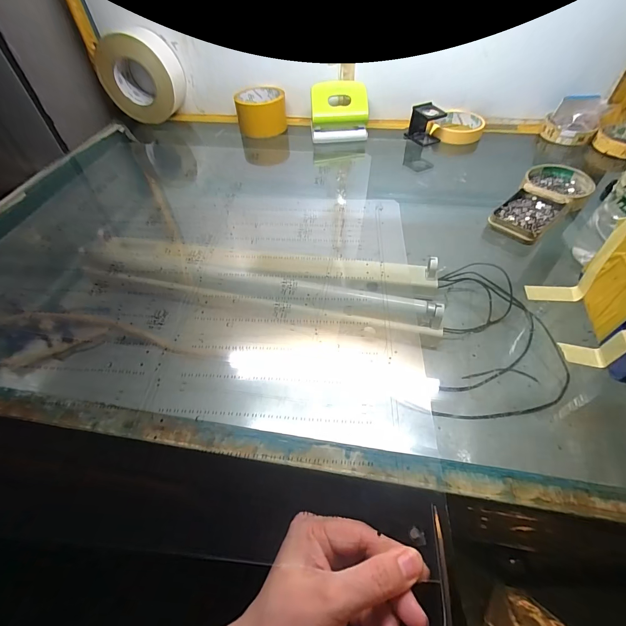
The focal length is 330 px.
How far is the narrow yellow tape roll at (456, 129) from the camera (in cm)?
59.1
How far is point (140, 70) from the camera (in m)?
0.587
